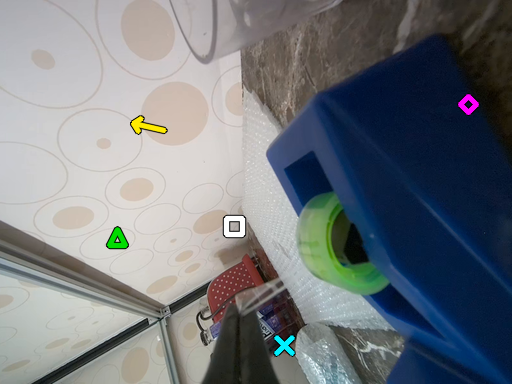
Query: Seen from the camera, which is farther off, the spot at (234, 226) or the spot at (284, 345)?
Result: The spot at (234, 226).
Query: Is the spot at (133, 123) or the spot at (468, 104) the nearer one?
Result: The spot at (468, 104).
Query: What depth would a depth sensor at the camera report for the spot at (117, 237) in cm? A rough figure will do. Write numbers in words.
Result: Forty-five centimetres.
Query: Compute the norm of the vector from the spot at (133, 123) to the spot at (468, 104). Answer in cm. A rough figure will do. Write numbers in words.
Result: Thirty-four centimetres.
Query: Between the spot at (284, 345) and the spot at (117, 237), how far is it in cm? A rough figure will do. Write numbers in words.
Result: Forty-seven centimetres.
